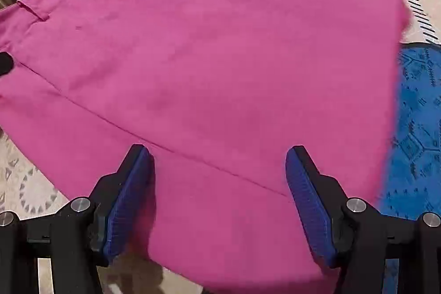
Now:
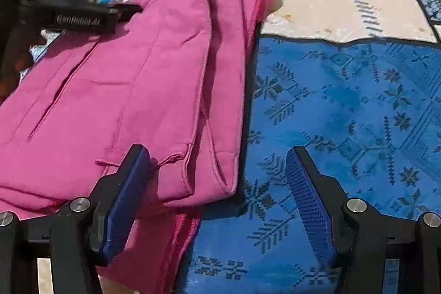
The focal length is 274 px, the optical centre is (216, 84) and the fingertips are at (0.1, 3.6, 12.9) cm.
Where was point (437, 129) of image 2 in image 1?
out of view
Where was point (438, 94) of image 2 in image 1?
out of view
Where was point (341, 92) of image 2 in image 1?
[403, 91]
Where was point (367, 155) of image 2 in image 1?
[424, 155]
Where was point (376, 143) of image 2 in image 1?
[432, 144]
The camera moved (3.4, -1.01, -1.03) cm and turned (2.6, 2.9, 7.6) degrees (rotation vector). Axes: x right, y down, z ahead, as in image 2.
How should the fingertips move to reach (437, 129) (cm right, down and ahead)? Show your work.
In image 1: out of view, so can't triangulate
Depth by eye ≈ 13.6 cm
Right of the camera ≈ 14.8 cm
Down from the camera ≈ 3.0 cm
Offset = (right, down, depth) - fingertips = (14.8, 3.0, 13.6) - (0.1, 3.6, 12.9) = (14.7, -0.6, 0.7) cm
Between the fingers? no
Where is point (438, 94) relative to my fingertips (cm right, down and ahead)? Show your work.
In image 1: out of view, so can't triangulate
Depth by eye ≈ 15.1 cm
Right of the camera ≈ 16.2 cm
Down from the camera ≈ 0.7 cm
Offset = (right, down, depth) - fingertips = (16.2, 0.7, 15.1) - (0.1, 3.6, 12.9) = (16.1, -2.9, 2.2) cm
Between the fingers? no
